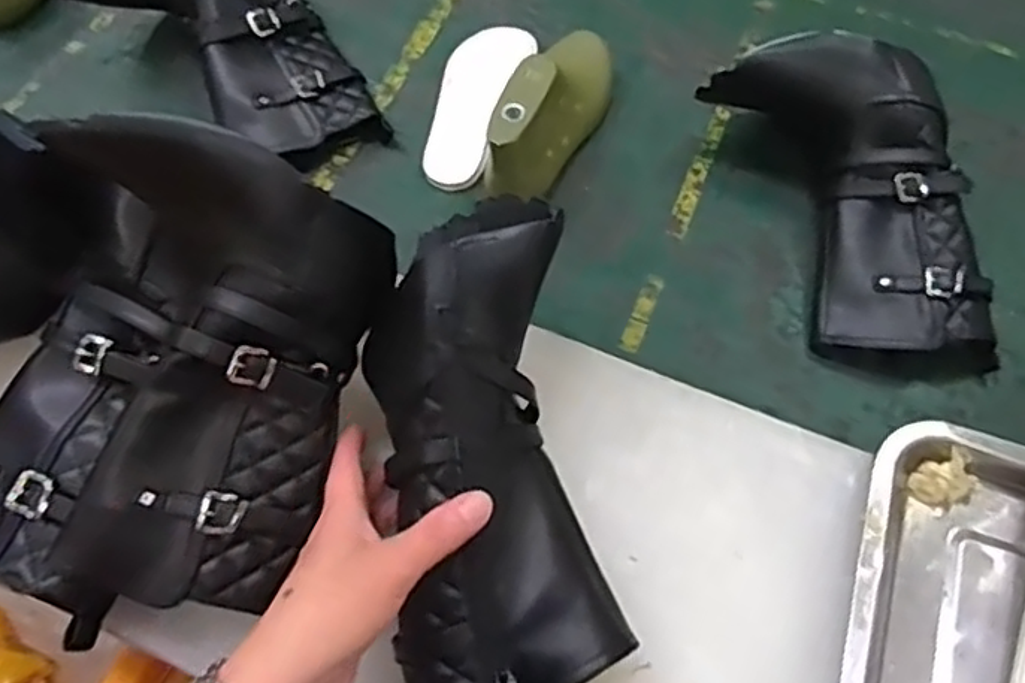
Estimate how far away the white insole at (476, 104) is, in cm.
68.1
